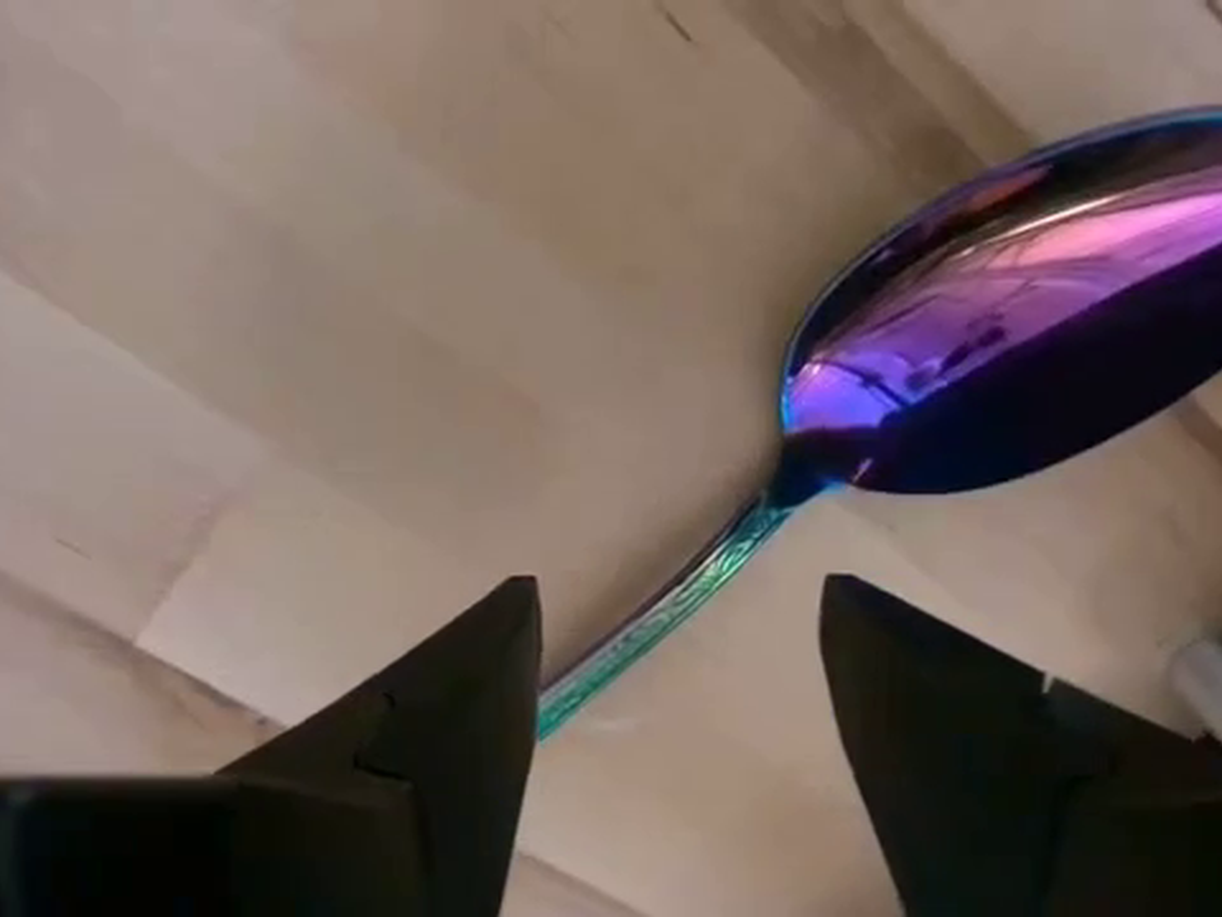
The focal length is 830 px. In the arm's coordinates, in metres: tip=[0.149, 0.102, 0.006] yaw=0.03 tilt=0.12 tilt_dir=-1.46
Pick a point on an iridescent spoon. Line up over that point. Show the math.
Iridescent spoon: pixel (1080, 284)
Going straight down, the gripper lands at: (681, 515)
Gap right in the picture ≈ 0.048 m
Gap up in the picture ≈ 0.040 m
Picture right, in the arm's axes = (cos(yaw), sin(yaw)) = (cos(0.03), sin(0.03)) = (1.000, 0.030)
Picture up, in the arm's axes = (-sin(yaw), cos(yaw)) = (-0.030, 1.000)
Move = gap right × picture right + gap up × picture up = 0.048 × (1.000, 0.030) + 0.040 × (-0.030, 1.000) = (0.047, 0.041) m
Target = tip + move = (0.149, 0.102) + (0.047, 0.041) = (0.196, 0.143) m
Length of the move = √(0.047² + 0.041²) = 0.062 m
Lined up before the move (within 0.02 m)? 0.062 ≥ 0.02, so no
